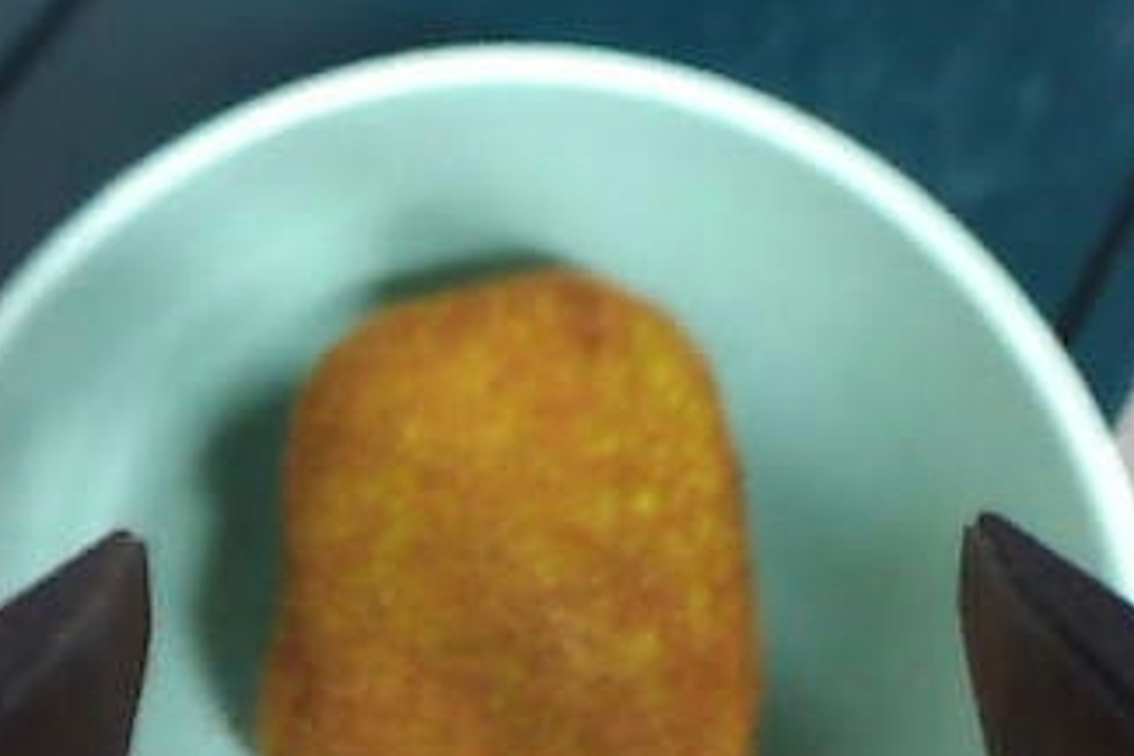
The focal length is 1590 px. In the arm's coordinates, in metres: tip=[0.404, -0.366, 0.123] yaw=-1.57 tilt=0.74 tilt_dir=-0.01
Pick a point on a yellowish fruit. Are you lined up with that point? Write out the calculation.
Yellowish fruit: at (519, 596)
Where the gripper would land if lowered vertically: (569, 628)
Offset right in the image ~ -0.005 m
Offset up in the image ~ 0.003 m
Image right, in the arm's axes = (cos(yaw), sin(yaw)) = (cos(-1.57), sin(-1.57)) = (0.001, -1.000)
Image up, in the arm's axes = (-sin(yaw), cos(yaw)) = (1.000, 0.001)
Move = offset right * image right + offset up * image up = -0.005 * (0.001, -1.000) + 0.003 * (1.000, 0.001) = (0.003, 0.005) m
Target = tip + move = (0.404, -0.366) + (0.003, 0.005) = (0.407, -0.361) m
Length of the move = sqrt(0.003**2 + 0.005**2) = 0.006 m
Lined up (within 0.02 m)? 0.006 < 0.02, so yes
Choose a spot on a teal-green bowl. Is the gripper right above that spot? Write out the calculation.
Teal-green bowl: at (96, 344)
Where the gripper would land if lowered vertically: (569, 628)
Offset right in the image ~ -0.050 m
Offset up in the image ~ 0.029 m
Image right, in the arm's axes = (cos(yaw), sin(yaw)) = (cos(-1.57), sin(-1.57)) = (0.001, -1.000)
Image up, in the arm's axes = (-sin(yaw), cos(yaw)) = (1.000, 0.001)
Move = offset right * image right + offset up * image up = -0.050 * (0.001, -1.000) + 0.029 * (1.000, 0.001) = (0.029, 0.050) m
Target = tip + move = (0.404, -0.366) + (0.029, 0.050) = (0.433, -0.316) m
Length of the move = sqrt(0.029**2 + 0.050**2) = 0.058 m
Lined up (within 0.02 m)? 0.058 >= 0.02, so no
